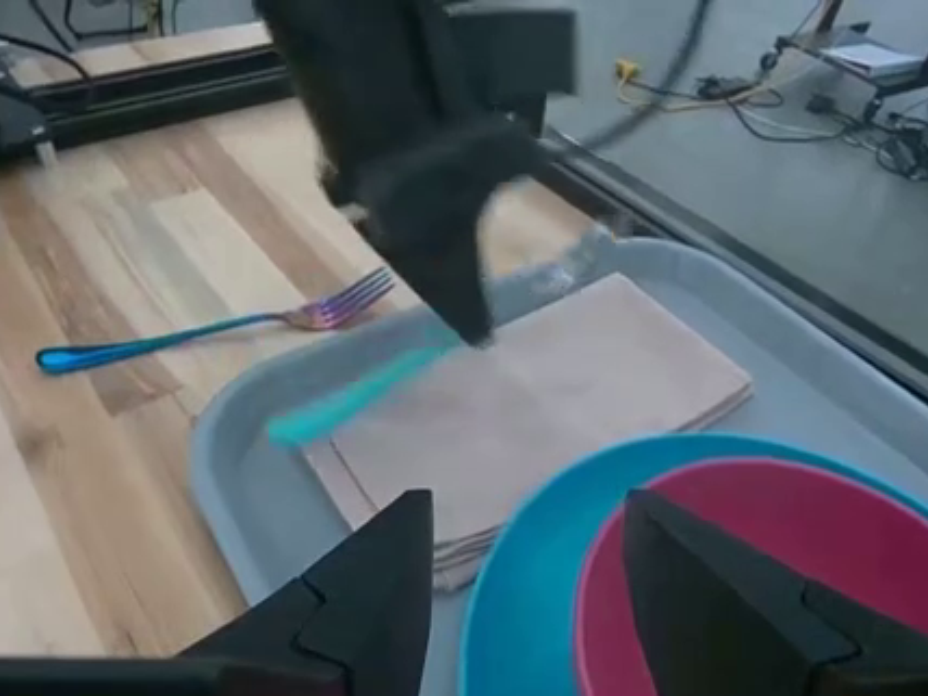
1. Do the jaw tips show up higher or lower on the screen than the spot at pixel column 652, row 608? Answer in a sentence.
In the picture, the jaw tips appear higher than the spot at pixel column 652, row 608.
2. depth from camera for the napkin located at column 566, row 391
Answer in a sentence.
Looking through the camera, the napkin located at column 566, row 391 is about 39.6 centimeters away.
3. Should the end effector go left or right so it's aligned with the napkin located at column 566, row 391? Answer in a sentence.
The napkin located at column 566, row 391 is positioned to the gripper's right.
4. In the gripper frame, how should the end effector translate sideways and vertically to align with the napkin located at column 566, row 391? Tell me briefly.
You'd move 4.6 centimeters right and 8.2 centimeters down.
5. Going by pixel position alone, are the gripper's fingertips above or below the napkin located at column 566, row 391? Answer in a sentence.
In the picture, the gripper's fingertips are below the napkin located at column 566, row 391.
